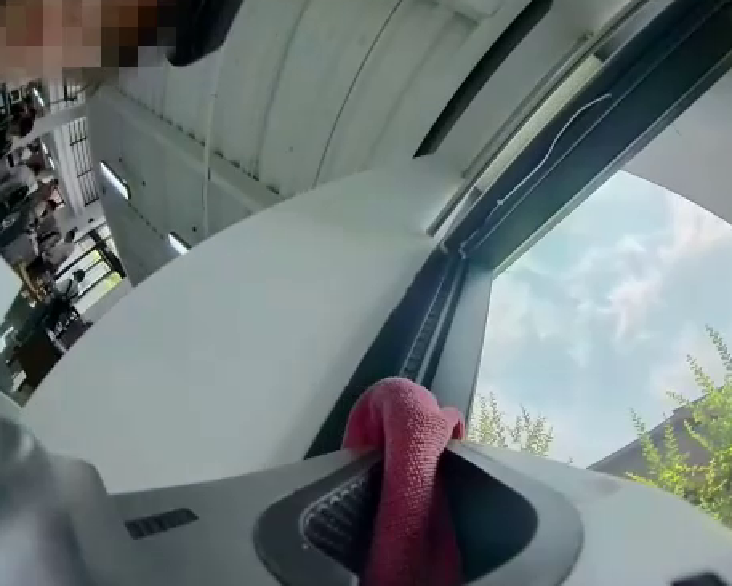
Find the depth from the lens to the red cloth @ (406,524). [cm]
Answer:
about 6.3 cm
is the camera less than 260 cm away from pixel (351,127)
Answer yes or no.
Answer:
yes
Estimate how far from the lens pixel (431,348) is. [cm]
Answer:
about 25.5 cm
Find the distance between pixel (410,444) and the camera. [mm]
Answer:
about 77 mm
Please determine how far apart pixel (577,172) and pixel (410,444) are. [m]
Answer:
about 0.415 m
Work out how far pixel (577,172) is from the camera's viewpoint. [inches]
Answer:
about 10.1 in
